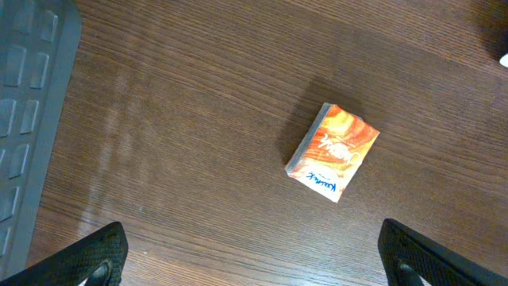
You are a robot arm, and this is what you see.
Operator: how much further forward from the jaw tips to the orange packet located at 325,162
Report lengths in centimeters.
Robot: The orange packet located at 325,162 is 12.2cm ahead.
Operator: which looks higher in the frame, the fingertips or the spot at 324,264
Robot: In the frame, the fingertips appear higher than the spot at 324,264.
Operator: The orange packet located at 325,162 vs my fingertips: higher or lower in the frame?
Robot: In the frame, the orange packet located at 325,162 appears higher than the fingertips.
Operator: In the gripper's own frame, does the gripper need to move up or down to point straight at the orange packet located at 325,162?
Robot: You'd move down.
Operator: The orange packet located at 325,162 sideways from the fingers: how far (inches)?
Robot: It comes to 2.4in to the right.
